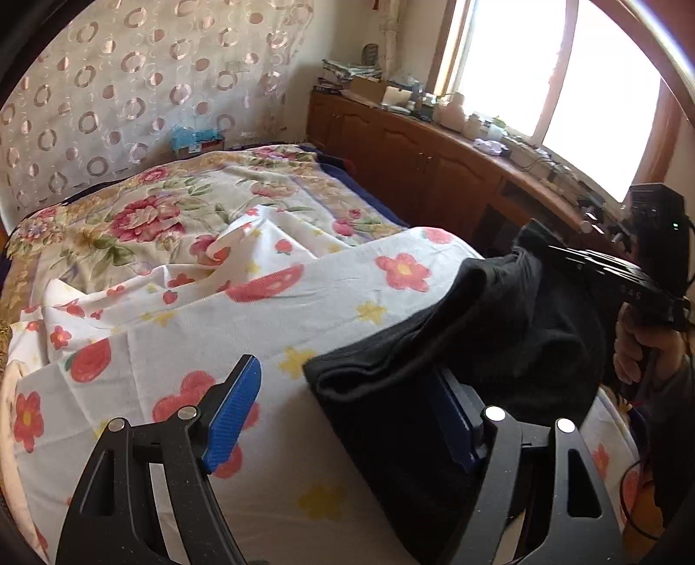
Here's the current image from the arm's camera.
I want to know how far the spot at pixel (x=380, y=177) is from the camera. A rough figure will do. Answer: 1420mm
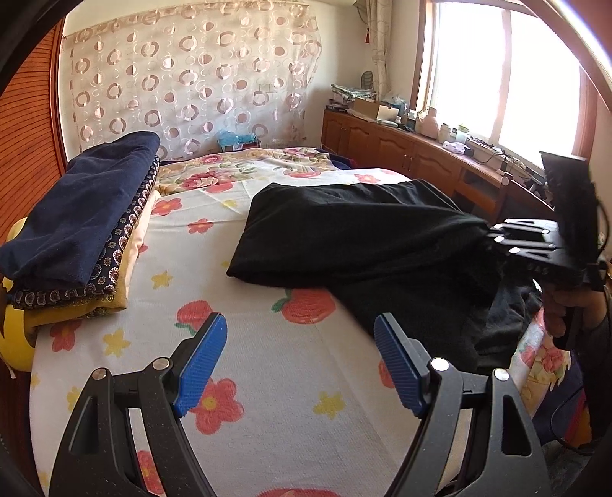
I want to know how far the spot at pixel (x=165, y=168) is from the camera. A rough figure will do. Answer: 1040mm
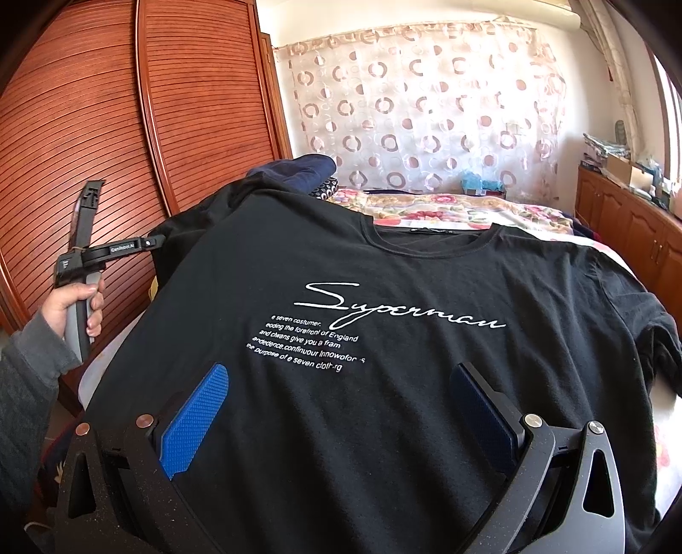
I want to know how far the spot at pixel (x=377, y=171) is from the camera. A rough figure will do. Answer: 1952mm
